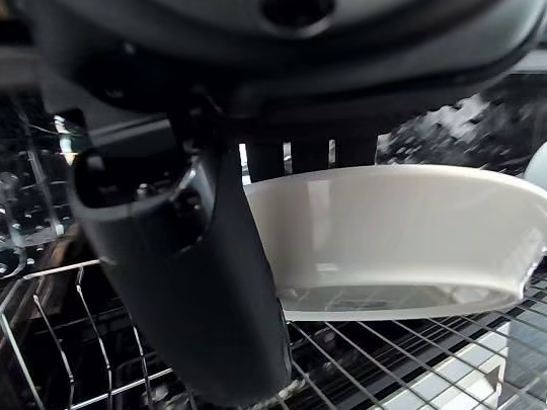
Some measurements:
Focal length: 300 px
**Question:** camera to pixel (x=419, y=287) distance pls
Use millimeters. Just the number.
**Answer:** 98

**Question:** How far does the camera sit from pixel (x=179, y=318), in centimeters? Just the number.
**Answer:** 7.2

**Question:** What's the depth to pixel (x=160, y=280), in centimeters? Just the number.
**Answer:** 6.5

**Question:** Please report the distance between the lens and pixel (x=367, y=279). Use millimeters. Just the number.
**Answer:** 97

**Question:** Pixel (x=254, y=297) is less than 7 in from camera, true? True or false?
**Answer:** True

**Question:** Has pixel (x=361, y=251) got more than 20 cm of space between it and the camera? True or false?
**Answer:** False

